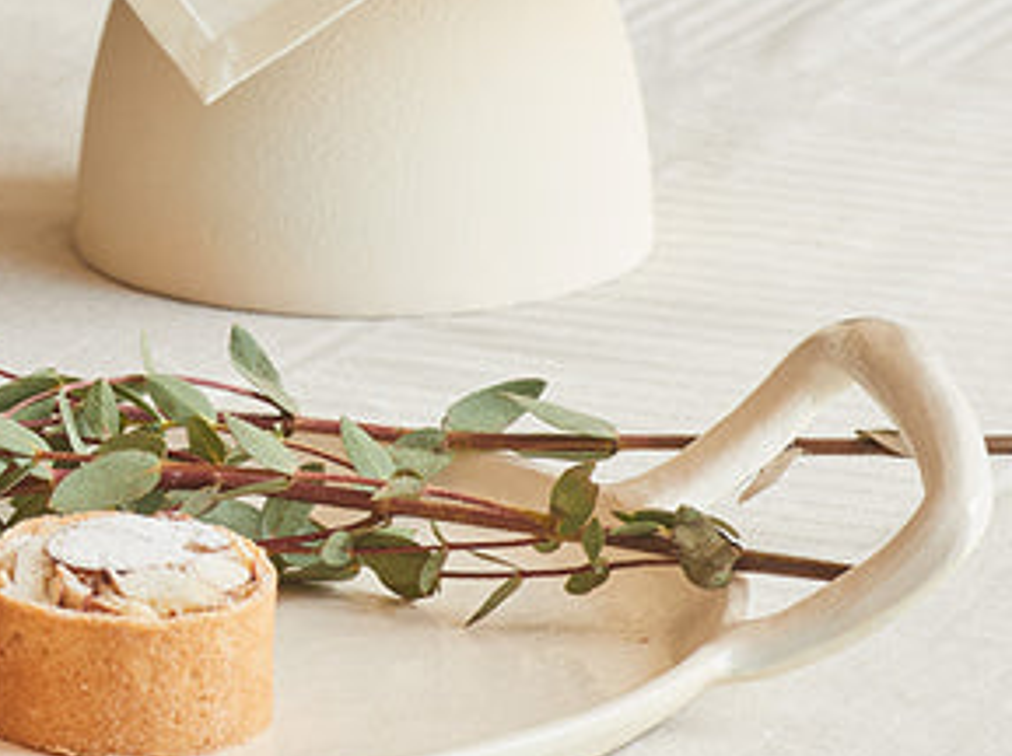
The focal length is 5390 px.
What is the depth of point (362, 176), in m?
1.570
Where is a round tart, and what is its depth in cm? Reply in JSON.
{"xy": [124, 635], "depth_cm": 120.9}
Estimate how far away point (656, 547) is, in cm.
129.5
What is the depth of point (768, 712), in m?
1.289
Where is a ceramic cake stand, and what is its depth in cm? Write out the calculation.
Position in the image: (390, 96)
Edges: (89, 103), (635, 96)
Size in the image = sqrt((635 - 89)**2 + (103 - 96)**2) = 546 px
Real size ~ 15.9 cm
Distance from the camera = focal length * real size / size in the image = 5390 * 15.9 / 546 = 157.0 cm
